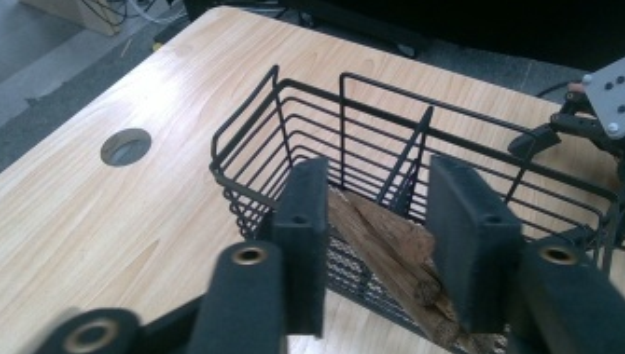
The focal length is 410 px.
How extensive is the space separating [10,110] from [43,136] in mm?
204

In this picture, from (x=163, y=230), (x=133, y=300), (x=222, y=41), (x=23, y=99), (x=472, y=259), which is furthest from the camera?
(x=23, y=99)

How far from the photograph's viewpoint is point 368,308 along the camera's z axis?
27.1cm

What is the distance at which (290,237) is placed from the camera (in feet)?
0.257

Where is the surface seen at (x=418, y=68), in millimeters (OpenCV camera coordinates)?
(120, -123, 446)

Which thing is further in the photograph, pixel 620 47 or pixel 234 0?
pixel 234 0

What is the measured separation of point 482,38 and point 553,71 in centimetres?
28.2

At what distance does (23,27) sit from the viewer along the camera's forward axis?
164.7cm

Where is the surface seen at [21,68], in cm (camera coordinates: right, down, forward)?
(-103.5, -39.0, 148.6)

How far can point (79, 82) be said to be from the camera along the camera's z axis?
1417 millimetres

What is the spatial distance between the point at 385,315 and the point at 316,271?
20.8 centimetres

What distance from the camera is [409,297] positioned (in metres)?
0.089

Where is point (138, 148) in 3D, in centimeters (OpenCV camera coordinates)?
(-16.9, -2.9, 40.5)

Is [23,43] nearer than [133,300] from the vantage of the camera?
No

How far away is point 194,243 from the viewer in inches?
13.36

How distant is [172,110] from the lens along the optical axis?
0.434 m

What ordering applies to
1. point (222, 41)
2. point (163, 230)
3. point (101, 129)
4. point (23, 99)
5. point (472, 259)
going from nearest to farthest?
point (472, 259), point (163, 230), point (101, 129), point (222, 41), point (23, 99)

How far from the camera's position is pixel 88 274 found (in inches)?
12.99

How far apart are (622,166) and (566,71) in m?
1.167

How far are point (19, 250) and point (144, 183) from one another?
108 millimetres

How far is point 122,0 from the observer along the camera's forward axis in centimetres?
170.3

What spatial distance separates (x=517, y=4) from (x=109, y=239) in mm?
1113

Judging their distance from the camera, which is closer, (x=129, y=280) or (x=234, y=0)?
(x=129, y=280)
